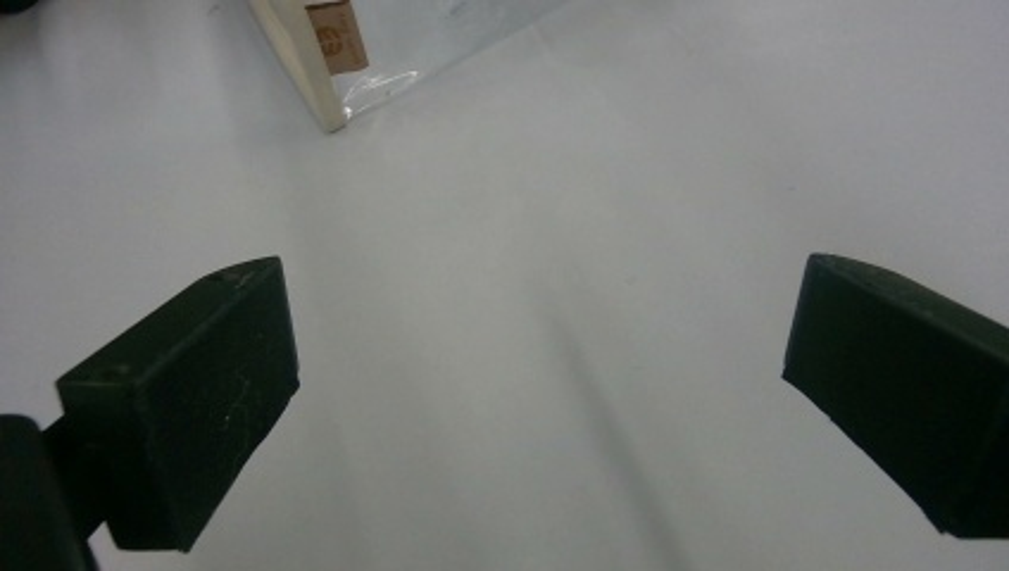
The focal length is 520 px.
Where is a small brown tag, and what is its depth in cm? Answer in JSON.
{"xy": [334, 22], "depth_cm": 20.1}
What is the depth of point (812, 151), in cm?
21.8
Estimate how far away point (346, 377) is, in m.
0.195
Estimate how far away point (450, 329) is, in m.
0.199
